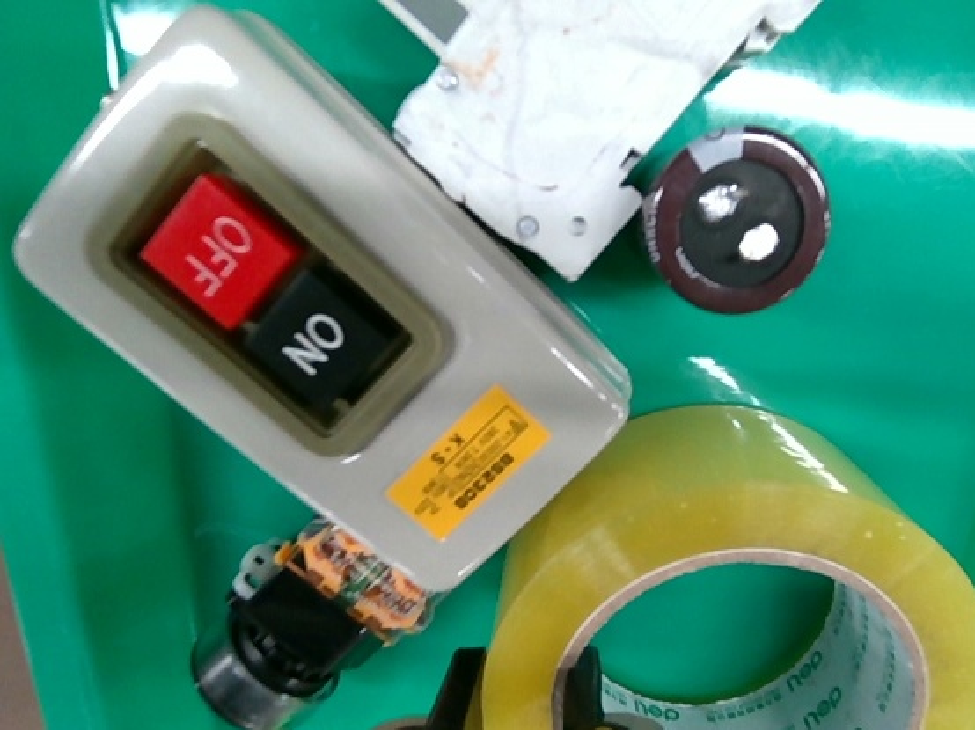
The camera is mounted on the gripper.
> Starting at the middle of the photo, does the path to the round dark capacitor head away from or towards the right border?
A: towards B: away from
A: towards
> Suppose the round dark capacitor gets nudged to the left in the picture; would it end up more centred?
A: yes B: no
A: yes
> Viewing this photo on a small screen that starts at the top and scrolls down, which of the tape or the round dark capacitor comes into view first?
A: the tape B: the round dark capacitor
B: the round dark capacitor
